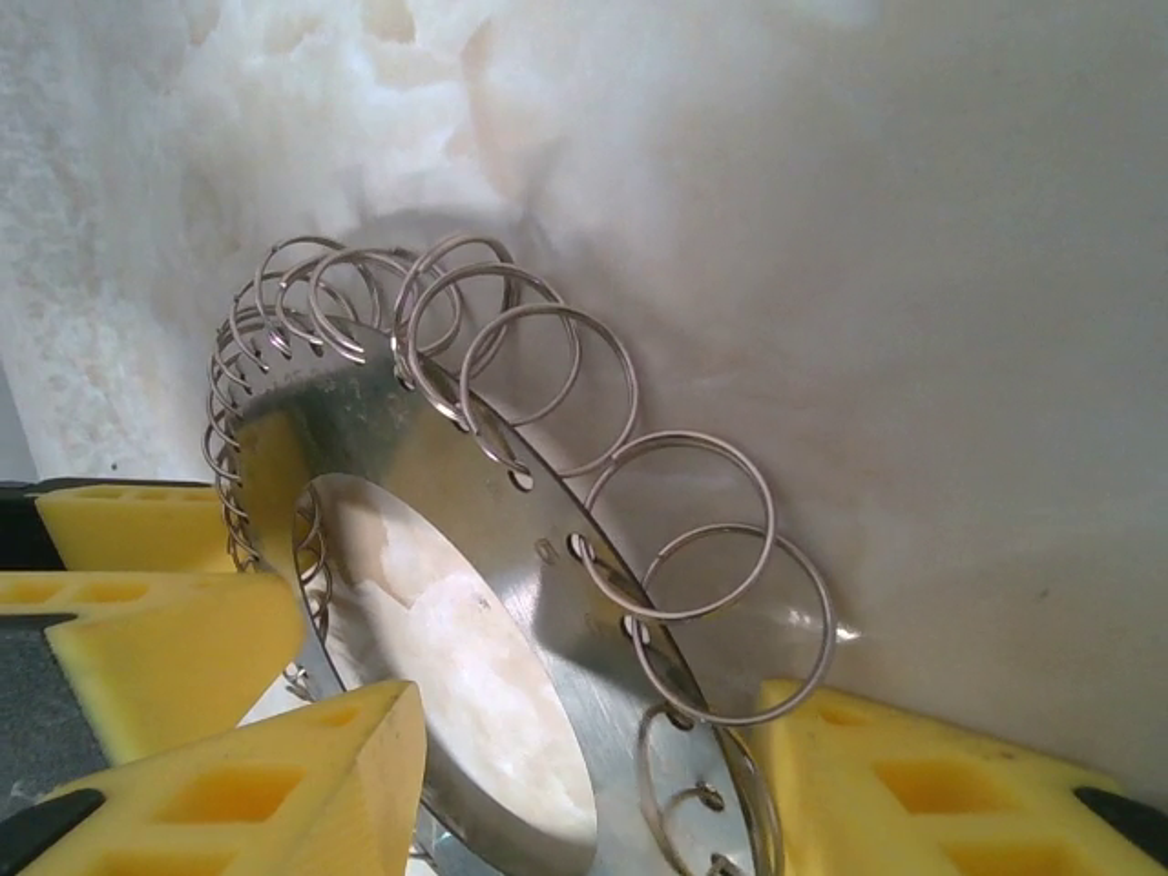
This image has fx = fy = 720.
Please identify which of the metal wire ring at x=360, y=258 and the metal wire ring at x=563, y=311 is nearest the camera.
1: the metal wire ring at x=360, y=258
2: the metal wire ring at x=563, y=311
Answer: 2
